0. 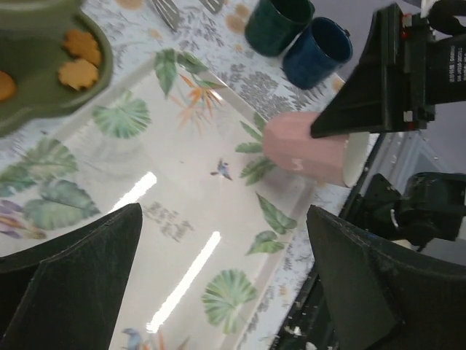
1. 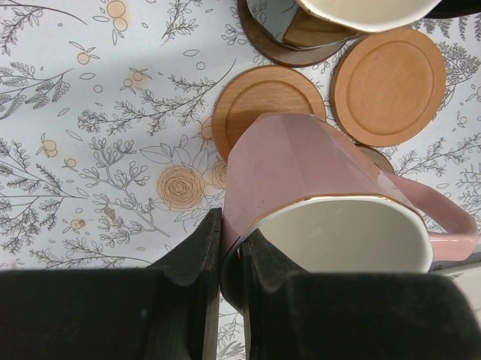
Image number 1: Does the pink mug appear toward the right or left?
right
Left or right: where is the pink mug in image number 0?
right
